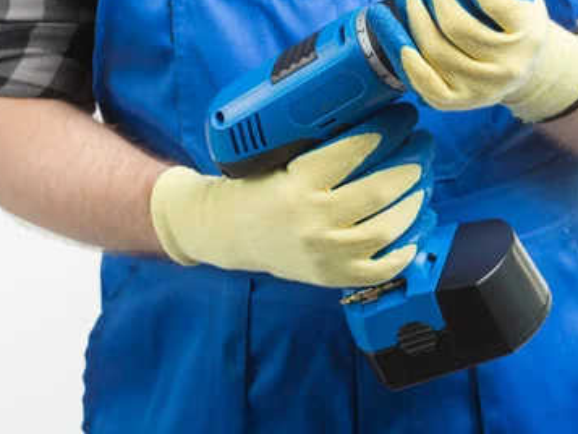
(1) Find the depth of the yellow work glove located at (310, 208). No need to be exact.
Solution: 117 centimeters.
(2) What's the distance between the blue power drill located at (444, 272) and the glove cuff located at (557, 78)? No need to be exact.
Solution: 15 centimeters.
(3) Guess how far the blue power drill located at (444, 272) is from the lens. No need to be exact.
Solution: 119 centimeters.
(4) What is the depth value of the glove cuff located at (557, 78)? No need to be exact.
Solution: 121 centimeters.
